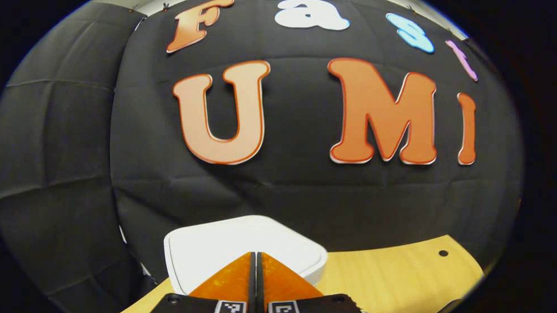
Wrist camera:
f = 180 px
Operator: Give me the direct distance from pixel (157, 140) to the white desktop bin located at (209, 245). Answer in metres. No need to be exact. Return JSON.
Robot: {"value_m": 0.48}
Operator: Give me the range from the camera to the white desktop bin located at (209, 245). Answer in metres. No need to be exact. Return JSON.
Robot: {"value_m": 0.22}
Operator: Looking at this photo, is pixel (377, 92) farther from the camera than pixel (157, 140)? Return JSON.
Robot: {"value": false}
Operator: Q: distance between pixel (377, 92) and pixel (359, 163)? Answer in metres. No need to be exact. Return JSON.
Robot: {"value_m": 0.24}
Operator: Tell me the distance from the viewpoint to pixel (200, 168). Answer in metres. No need to be exact. Return JSON.
Robot: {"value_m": 0.51}
Operator: Quick one: depth of pixel (233, 214)? Answer in metres. No need to be exact. Return JSON.
Robot: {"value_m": 0.53}
